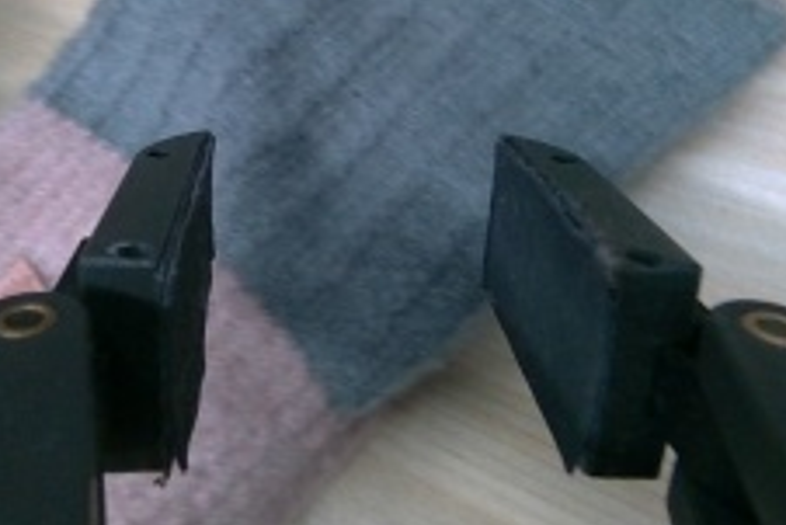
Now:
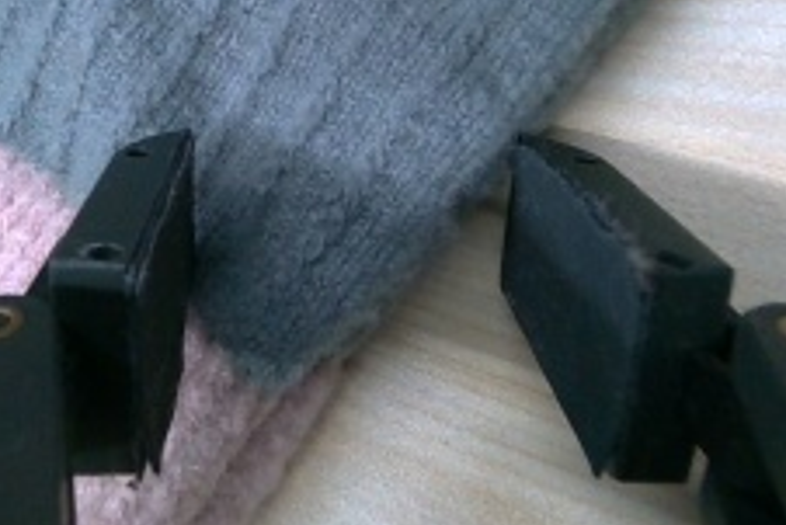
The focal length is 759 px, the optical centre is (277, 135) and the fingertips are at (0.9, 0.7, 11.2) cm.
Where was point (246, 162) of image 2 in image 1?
[340, 220]
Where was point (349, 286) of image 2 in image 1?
[425, 338]
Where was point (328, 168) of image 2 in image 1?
[414, 238]
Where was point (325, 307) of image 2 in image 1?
[404, 353]
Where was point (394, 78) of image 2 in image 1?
[477, 174]
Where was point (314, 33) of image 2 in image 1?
[413, 126]
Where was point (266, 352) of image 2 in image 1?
[354, 386]
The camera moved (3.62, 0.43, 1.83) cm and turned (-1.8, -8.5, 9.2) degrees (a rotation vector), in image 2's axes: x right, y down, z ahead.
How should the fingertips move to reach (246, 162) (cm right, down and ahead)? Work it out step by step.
Match in image 1: (340, 220)
Lens distortion: small
With the camera's turn undone = (340, 220) rotated by (1.8, 8.5, -9.2) degrees = (466, 177)
Shift in x = 466 - 246 = 220 px
Pixels from centre = 466 - 277 = 189 px
Depth = (focal length × move right - pixels from centre × move ahead) / shift = (759 × 3.62 - 189 × 1.83) / 220 = (2747.58 - 345.87) / 220 = 2401.71 / 220 = 10.9 cm
Right of the camera = (x - centre x) × depth / focal length = (246 - 277) × 10.9 / 759 = -0.4 cm
Down from the camera = (y - centre y) × depth / focal length = (162 - 135) × 10.9 / 759 = 0.4 cm
From the fingertips = (right, down, depth) - fingertips = (-0.4, 0.4, 10.9) - (0.9, 0.7, 11.2) = (-1.3, -0.3, -0.3) cm
Between the fingers? yes
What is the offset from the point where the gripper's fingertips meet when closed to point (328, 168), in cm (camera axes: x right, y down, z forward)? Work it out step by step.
Match in image 1: (414, 238)
Lens distortion: small
With the camera's turn undone = (414, 238) rotated by (1.8, 8.5, -9.2) degrees = (547, 184)
Shift in x = 547 - 328 = 219 px
Pixels from centre = 547 - 277 = 270 px
Depth = (focal length × move right - pixels from centre × move ahead) / shift = (759 × 3.62 - 270 × 1.83) / 219 = (2747.58 - 494.1) / 219 = 2253.48 / 219 = 10.3 cm
Right of the camera = (x - centre x) × depth / focal length = (328 - 277) × 10.3 / 759 = 0.7 cm
Down from the camera = (y - centre y) × depth / focal length = (168 - 135) × 10.3 / 759 = 0.4 cm
From the fingertips = (right, down, depth) - fingertips = (0.7, 0.4, 10.3) - (0.9, 0.7, 11.2) = (-0.2, -0.3, -0.9) cm
Between the fingers? yes
